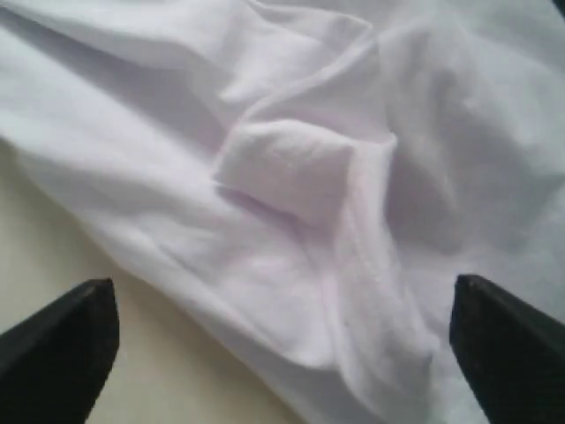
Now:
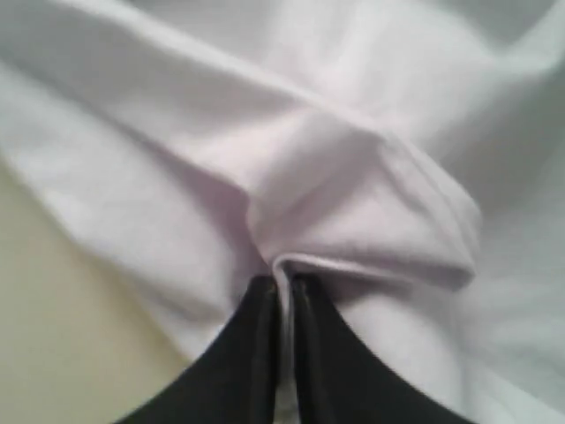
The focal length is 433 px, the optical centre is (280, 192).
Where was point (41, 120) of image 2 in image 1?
out of view
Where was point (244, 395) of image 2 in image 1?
on the gripper
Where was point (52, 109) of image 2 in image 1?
out of view
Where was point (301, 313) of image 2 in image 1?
on the gripper
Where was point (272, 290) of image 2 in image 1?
on the gripper
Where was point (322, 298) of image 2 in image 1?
on the gripper
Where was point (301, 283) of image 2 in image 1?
on the gripper
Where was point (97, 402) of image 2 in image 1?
out of view
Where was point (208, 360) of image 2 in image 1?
on the gripper
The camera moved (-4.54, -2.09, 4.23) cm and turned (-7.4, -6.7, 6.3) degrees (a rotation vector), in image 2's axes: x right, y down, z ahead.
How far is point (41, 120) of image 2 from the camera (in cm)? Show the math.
In image 1: out of view, so can't triangulate
Depth by eye ≈ 13.7 cm
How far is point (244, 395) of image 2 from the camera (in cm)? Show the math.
In image 1: it moves with the camera, so can't triangulate
Depth by eye ≈ 6.5 cm
